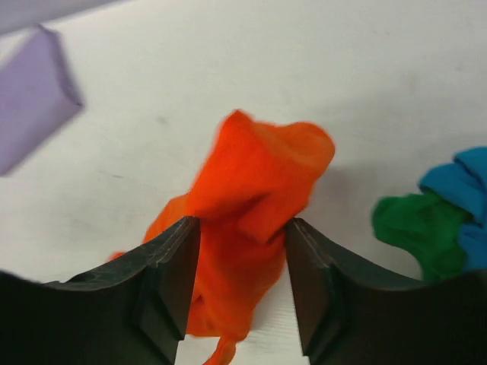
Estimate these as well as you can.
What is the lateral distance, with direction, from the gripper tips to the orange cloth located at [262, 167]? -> 1.3 centimetres to the right
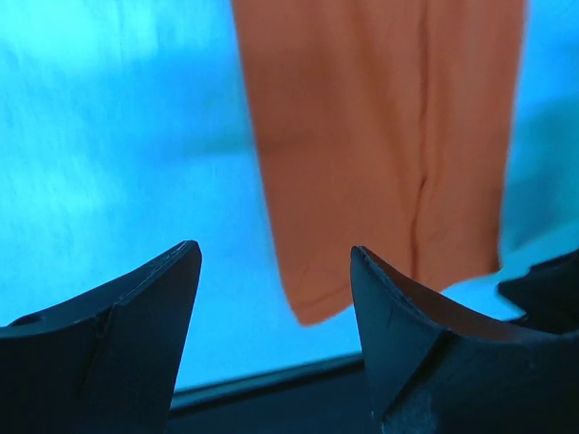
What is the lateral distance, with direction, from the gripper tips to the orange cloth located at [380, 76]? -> 6.6 centimetres to the right
